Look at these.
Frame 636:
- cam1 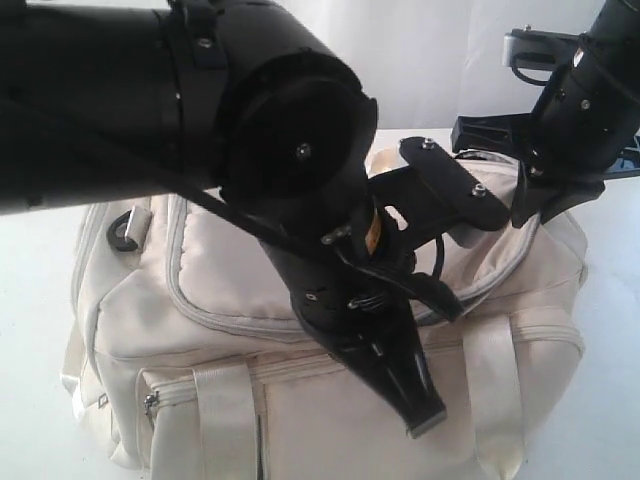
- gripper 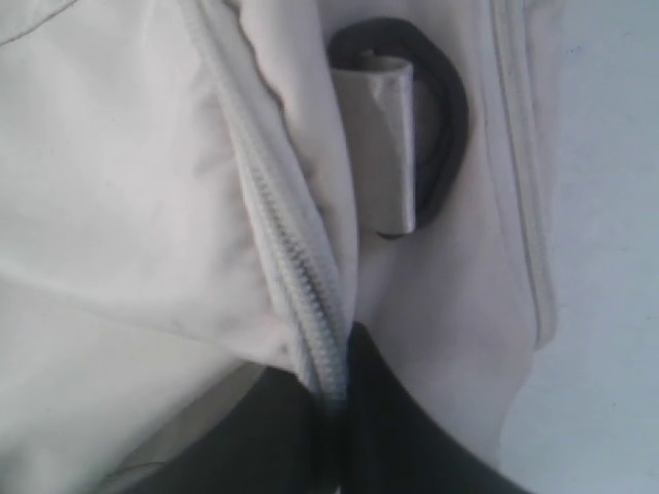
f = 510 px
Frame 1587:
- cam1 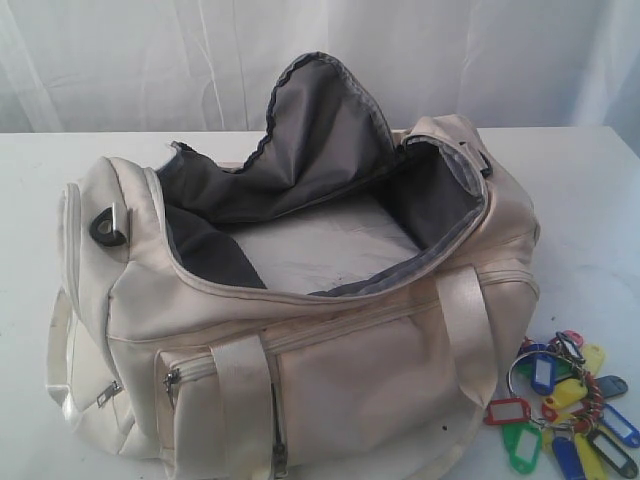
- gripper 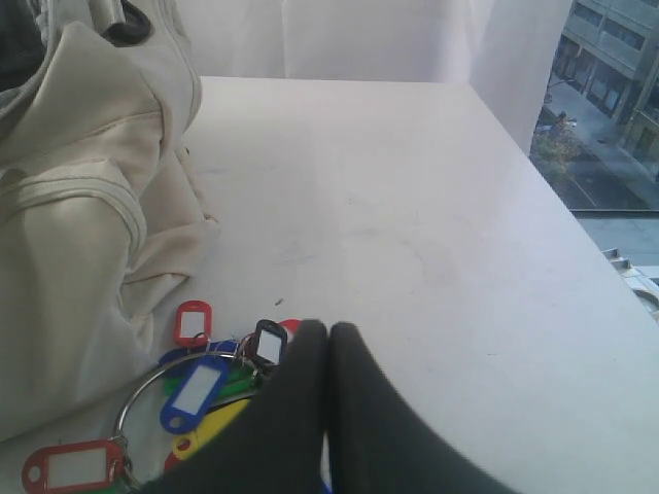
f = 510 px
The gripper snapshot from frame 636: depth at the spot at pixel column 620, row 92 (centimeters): 27.8
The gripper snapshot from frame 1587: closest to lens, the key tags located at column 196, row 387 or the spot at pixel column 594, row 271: key tags located at column 196, row 387
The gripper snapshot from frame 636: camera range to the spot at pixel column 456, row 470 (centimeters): 6.5
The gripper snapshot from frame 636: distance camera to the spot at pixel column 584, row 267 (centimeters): 29.4
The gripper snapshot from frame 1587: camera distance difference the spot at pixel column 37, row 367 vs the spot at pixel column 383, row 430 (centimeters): 16.2
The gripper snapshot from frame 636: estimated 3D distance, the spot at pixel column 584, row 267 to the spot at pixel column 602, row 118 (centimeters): 8.4
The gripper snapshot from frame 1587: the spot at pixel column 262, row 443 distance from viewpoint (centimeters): 7.0
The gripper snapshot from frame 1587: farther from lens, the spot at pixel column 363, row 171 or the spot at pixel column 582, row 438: spot at pixel column 363, row 171
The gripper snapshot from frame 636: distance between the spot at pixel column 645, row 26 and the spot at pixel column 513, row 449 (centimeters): 25.4
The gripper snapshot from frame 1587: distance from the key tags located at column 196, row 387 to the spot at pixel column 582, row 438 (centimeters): 21.5
